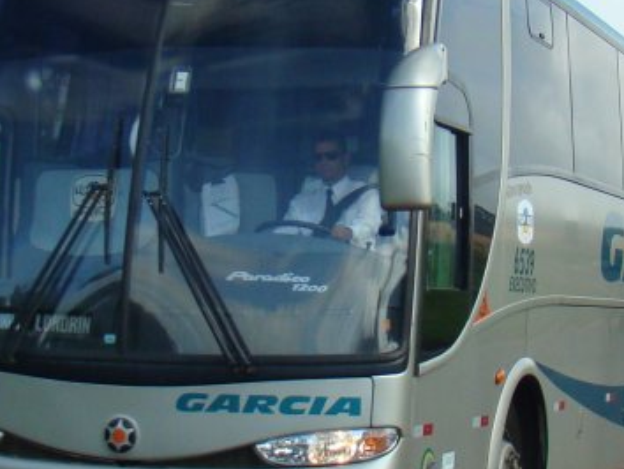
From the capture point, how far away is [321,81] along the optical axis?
6891 mm

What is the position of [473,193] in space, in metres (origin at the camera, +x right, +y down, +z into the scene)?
(0.84, -0.22, 7.67)

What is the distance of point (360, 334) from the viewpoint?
6616 millimetres

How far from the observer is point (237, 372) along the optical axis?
21.5 feet

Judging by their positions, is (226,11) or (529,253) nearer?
(226,11)

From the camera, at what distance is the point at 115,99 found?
7.02m

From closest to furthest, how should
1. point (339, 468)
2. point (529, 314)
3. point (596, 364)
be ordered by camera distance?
1. point (339, 468)
2. point (529, 314)
3. point (596, 364)

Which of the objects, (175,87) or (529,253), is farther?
(529,253)

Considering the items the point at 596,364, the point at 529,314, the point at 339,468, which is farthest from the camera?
the point at 596,364

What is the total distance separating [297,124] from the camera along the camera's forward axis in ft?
22.5

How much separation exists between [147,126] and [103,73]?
409 mm

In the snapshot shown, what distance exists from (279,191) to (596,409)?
4.37 metres

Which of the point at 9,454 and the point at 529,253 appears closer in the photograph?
the point at 9,454

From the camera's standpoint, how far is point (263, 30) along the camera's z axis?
702cm

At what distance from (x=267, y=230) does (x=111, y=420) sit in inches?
44.3

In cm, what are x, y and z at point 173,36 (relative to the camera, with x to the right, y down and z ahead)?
(-67, -96, 706)

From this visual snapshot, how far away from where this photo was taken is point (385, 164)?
20.1 feet

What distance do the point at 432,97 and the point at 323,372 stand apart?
132 cm

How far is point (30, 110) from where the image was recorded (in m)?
7.22

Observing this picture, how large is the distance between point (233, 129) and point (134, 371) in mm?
1217

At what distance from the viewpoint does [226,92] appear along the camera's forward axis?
22.7 feet

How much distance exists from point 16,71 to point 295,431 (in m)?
2.33

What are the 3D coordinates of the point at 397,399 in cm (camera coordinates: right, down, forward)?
(39, 75, 661)
